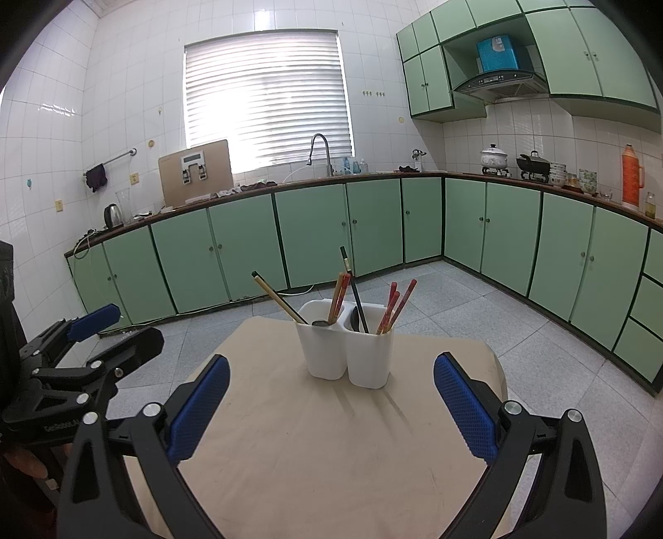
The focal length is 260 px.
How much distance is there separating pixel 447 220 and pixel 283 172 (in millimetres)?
1455

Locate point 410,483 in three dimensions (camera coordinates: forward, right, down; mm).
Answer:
(229, 96, 246)

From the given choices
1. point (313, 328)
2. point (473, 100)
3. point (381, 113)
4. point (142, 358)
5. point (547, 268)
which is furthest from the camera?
point (381, 113)

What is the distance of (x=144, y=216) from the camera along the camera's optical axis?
155.5 centimetres

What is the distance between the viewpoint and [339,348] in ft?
1.255

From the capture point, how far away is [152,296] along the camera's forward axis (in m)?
1.517

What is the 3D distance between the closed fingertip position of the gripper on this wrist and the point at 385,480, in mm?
245

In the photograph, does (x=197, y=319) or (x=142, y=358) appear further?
(x=197, y=319)

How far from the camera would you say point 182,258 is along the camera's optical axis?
150.0cm

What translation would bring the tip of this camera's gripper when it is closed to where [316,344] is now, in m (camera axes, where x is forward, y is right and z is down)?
(0.253, -0.024, 0.059)

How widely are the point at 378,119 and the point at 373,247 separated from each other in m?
1.314

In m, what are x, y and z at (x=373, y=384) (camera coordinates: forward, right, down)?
(0.385, 0.067, 0.165)

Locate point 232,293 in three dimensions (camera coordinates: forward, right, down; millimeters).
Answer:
(1701, -698, 75)

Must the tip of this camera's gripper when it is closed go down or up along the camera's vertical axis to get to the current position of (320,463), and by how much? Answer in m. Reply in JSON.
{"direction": "down", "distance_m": 0.201}

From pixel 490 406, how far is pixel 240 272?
1.734 metres

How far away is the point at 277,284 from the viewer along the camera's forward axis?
1779 mm

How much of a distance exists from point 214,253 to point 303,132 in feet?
4.204

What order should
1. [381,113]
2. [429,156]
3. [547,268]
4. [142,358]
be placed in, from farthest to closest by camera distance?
[429,156]
[381,113]
[547,268]
[142,358]

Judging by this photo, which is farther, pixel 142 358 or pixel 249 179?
pixel 249 179

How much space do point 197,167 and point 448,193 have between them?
195.6cm

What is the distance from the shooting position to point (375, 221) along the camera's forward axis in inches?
70.74

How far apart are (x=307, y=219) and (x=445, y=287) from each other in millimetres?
1079

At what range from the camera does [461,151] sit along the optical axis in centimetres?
214.3

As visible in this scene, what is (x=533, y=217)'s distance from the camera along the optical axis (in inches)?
44.66

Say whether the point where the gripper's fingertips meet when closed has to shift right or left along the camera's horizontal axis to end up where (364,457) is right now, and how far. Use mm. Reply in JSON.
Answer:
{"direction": "right", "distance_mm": 42}

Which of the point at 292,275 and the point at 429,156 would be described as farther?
the point at 429,156

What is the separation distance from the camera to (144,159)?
60.30 inches
